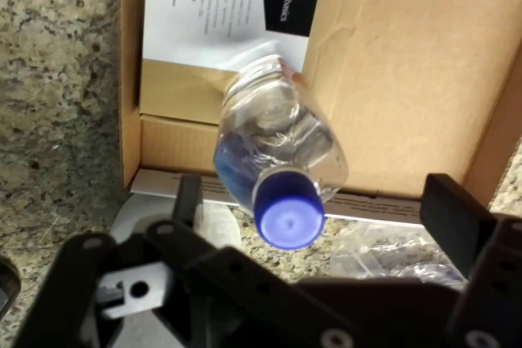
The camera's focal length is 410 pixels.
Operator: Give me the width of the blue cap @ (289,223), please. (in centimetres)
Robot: About 2.9 cm
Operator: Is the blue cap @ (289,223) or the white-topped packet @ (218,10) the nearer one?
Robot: The blue cap
